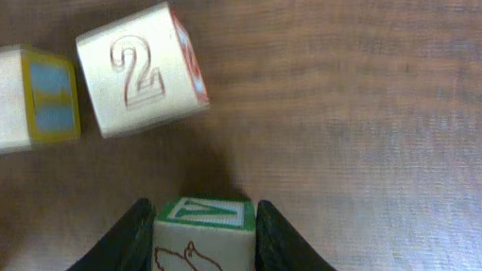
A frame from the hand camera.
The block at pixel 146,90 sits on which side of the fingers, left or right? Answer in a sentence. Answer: Aligning the TCP with the block at pixel 146,90 requires a shift to the left.
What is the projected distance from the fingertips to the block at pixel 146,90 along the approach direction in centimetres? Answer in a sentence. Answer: Looking down the gripper's axis, the fingertips are behind the block at pixel 146,90 by 1cm.
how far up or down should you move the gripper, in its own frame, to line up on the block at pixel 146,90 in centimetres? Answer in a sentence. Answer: The vertical component of the block at pixel 146,90's offset from the gripper axis, in the wrist image, is 4cm up.
